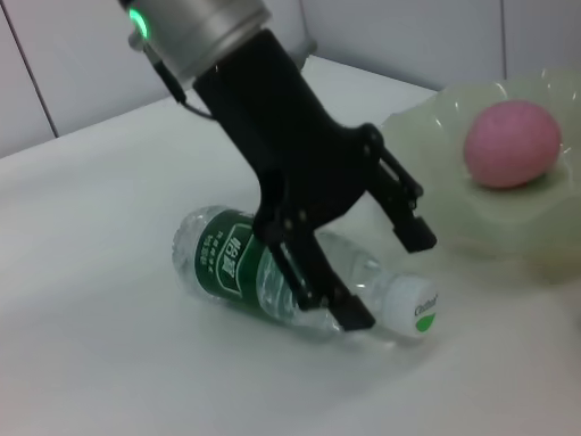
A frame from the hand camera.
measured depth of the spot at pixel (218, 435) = 36.4 centimeters.
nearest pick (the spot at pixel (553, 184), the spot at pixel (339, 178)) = The spot at pixel (339, 178).
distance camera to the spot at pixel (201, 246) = 42.4 centimeters.
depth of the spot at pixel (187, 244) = 43.3 centimeters.
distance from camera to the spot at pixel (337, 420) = 35.7 centimeters.
